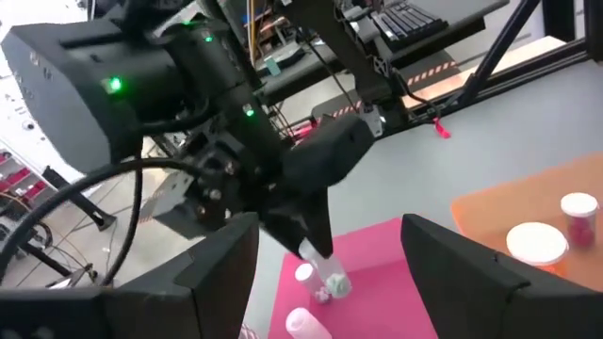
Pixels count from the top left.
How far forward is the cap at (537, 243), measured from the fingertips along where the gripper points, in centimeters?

14.5 centimeters

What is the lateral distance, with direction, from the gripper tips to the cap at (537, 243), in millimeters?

Right by 206 millimeters

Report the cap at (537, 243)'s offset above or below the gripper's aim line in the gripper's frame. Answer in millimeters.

Down by 102 millimeters

